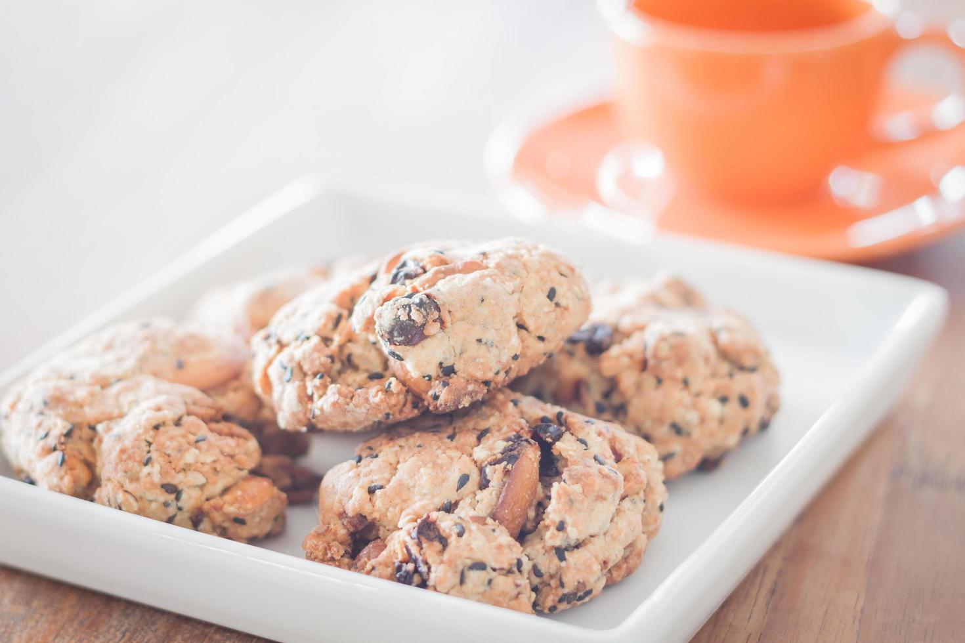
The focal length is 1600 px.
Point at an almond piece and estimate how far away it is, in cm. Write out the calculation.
Location: (518, 490)
Endpoints: (507, 530), (533, 443)
Span in pixels = √((533 - 507)² + (530 - 443)²) = 91 px
Real span ≈ 1.7 cm
Depth = focal length · real span / span in pixels = 1600 · 1.7 / 91 = 29.9 cm
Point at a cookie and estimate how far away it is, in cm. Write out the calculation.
Location: (500, 495)
Endpoints: (320, 509), (665, 497)
Span in pixels = √((665 - 320)² + (509 - 497)²) = 345 px
Real span ≈ 6.3 cm
Depth = focal length · real span / span in pixels = 1600 · 6.3 / 345 = 29.2 cm
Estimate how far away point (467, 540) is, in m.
0.28
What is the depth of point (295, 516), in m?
0.32
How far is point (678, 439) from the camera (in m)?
0.33
